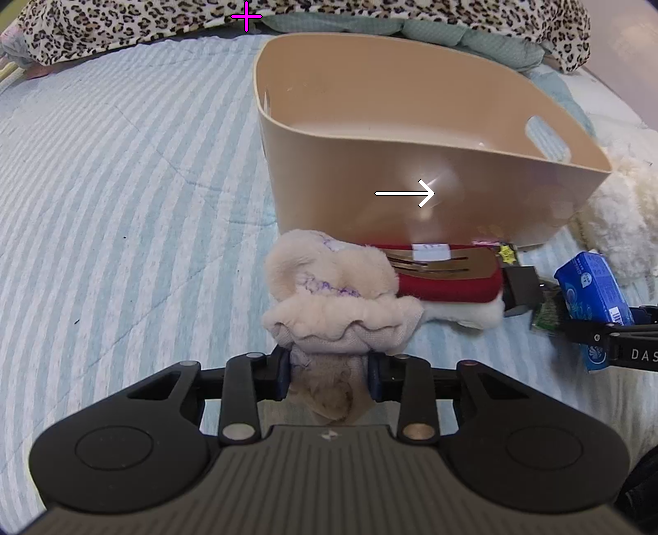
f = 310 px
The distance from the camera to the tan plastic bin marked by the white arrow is 16.0 centimeters.
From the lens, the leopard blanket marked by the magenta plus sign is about 41.9 centimeters away.
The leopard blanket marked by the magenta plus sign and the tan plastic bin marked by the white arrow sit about 54.9 centimeters from each other.
